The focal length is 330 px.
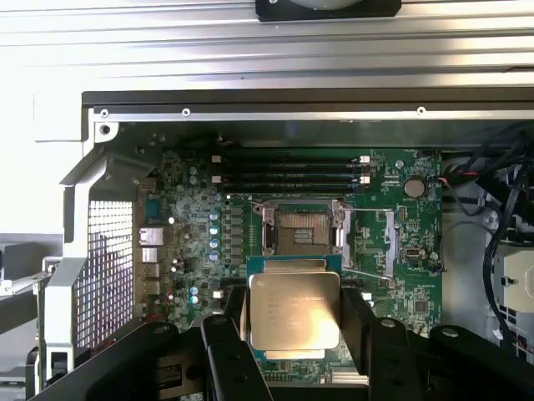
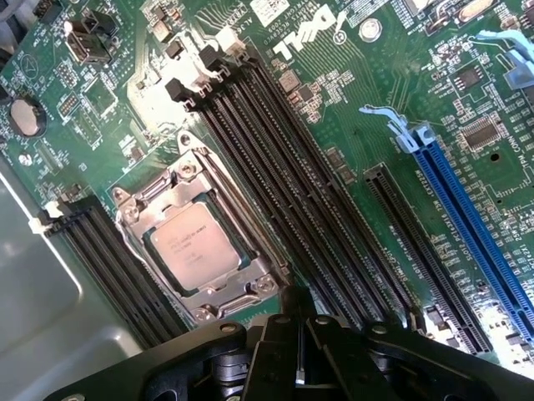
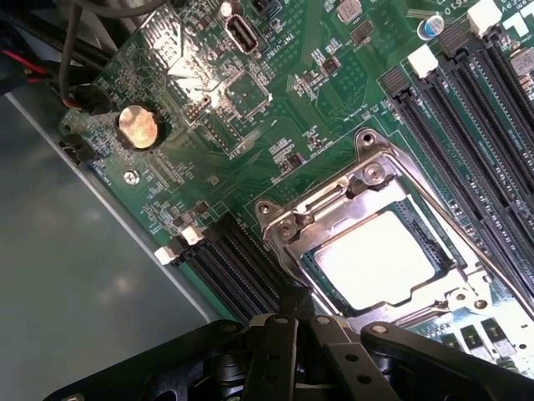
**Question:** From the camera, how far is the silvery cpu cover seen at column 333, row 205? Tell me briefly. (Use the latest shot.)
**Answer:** Its depth is about 14.2 cm.

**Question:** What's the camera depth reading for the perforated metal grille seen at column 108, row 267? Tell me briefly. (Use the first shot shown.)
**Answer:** About 25.5 cm from the camera.

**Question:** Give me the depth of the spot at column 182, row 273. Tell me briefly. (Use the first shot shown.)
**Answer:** 34.2 cm or so.

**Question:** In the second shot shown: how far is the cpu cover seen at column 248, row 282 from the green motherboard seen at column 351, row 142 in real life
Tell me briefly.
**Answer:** Approximately 8.4 cm.

